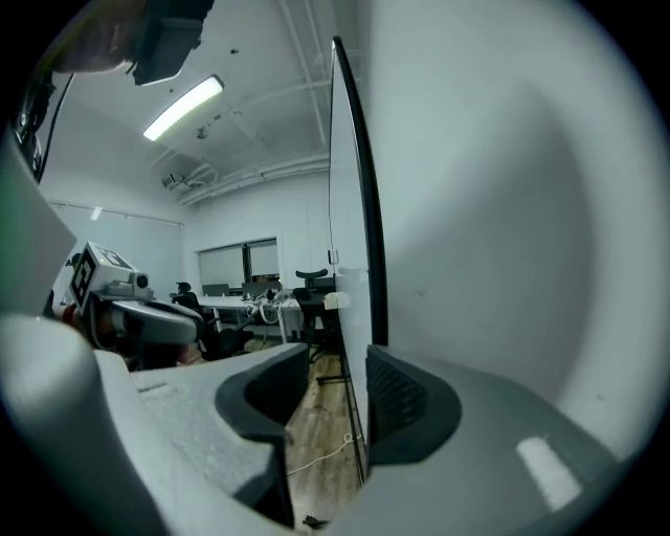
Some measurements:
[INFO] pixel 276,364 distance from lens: 71 mm
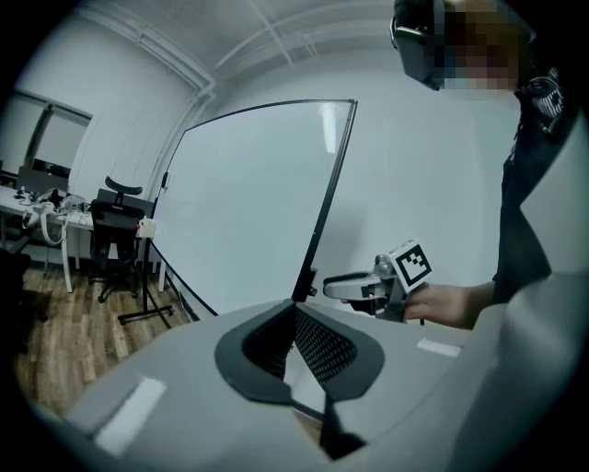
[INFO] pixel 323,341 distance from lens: 70 mm
